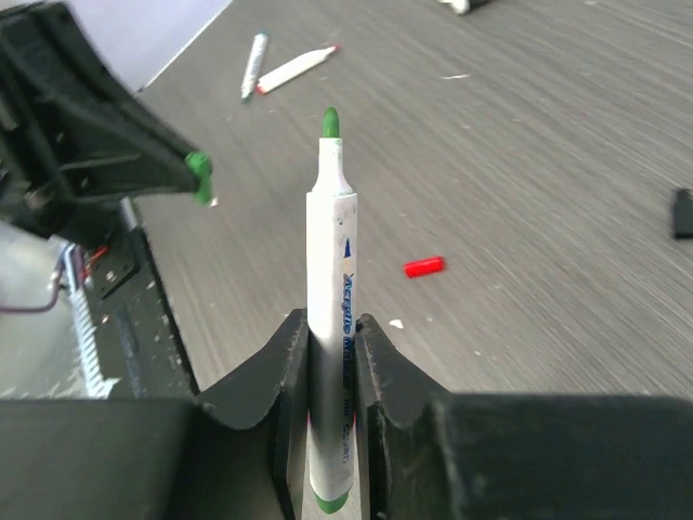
How far is the surface at (672, 185) to the surface at (160, 359), in cm? Round it. Number only. Answer: 47
At what distance from the camera does the surface at (672, 185) appear, in cm? Round it. Number only. Answer: 32
Work out how far the surface at (392, 39) is from the camera's viewpoint. Report lengths in cm. Round it. Number only. Answer: 50
How far from the camera would you say the surface at (160, 359) is, in cm? Round it. Number only. Answer: 48
Work out how far the surface at (599, 147) is from the camera's viewpoint. Report lengths in cm. Round it. Number only. Answer: 35
How far off is the surface at (567, 232) from whoever took this picture, in cm? Round it. Number only. Answer: 34
